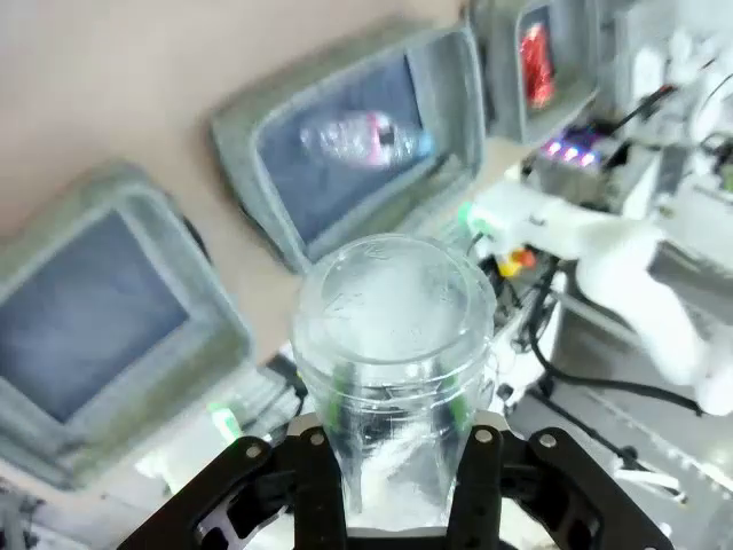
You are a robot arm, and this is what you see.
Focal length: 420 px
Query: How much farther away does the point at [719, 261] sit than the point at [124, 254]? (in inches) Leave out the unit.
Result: 98.3
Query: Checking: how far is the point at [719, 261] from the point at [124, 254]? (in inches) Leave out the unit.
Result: 166.5
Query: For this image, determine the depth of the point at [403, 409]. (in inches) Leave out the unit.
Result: 3.5
